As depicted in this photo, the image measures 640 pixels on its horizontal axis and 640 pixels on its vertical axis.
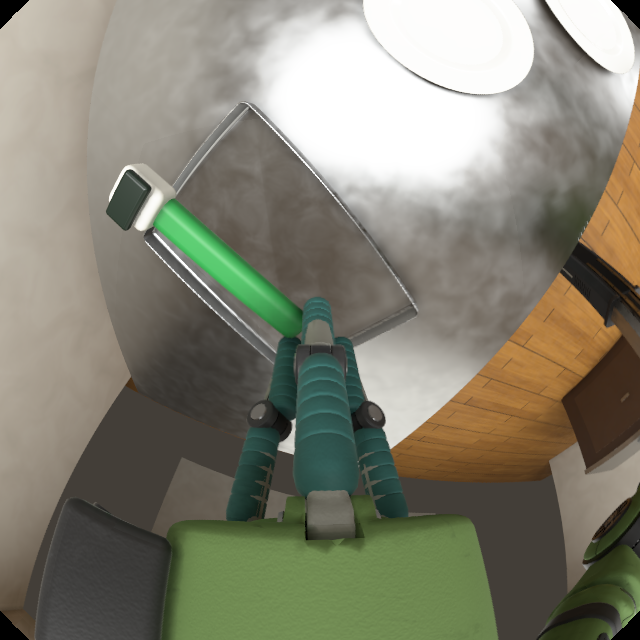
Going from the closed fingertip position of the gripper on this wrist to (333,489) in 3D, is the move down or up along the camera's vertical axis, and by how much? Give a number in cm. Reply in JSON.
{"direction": "down", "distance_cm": 1.8}

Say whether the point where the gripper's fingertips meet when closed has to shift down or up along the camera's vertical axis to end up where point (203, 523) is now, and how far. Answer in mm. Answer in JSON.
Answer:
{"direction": "down", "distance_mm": 23}

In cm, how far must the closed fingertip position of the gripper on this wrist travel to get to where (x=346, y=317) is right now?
37.7

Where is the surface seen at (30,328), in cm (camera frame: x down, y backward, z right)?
(5.1, -86.4, -174.5)

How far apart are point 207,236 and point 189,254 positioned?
0.012 meters

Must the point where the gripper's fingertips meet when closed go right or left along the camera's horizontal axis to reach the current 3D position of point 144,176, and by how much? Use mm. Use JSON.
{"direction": "left", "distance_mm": 73}

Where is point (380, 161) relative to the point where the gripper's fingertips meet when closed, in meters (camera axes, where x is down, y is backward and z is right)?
(-0.244, -0.194, 0.090)

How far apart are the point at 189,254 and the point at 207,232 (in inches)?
0.51

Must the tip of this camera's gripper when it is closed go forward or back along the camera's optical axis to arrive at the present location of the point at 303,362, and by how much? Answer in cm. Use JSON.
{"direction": "back", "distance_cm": 5.2}

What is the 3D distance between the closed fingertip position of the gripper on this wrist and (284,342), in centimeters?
1.7

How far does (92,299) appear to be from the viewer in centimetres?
143.4

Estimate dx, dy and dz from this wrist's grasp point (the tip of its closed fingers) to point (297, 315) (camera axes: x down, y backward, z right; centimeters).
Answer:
(-1.6, 0.4, -0.9)

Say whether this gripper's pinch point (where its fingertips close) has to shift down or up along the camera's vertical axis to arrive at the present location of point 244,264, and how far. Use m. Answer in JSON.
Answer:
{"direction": "up", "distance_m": 0.039}

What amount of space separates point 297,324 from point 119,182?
0.350ft

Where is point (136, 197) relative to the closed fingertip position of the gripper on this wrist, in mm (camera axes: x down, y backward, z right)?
(-63, 52, -72)

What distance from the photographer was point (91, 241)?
124.7 centimetres

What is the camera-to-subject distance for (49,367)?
3.506 ft

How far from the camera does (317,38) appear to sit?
212 mm

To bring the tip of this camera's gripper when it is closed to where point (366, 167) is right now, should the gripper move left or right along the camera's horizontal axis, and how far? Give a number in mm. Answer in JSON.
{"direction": "right", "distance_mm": 70}

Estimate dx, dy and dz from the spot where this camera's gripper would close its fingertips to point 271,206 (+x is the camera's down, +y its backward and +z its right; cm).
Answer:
(-19.7, -25.9, -7.7)
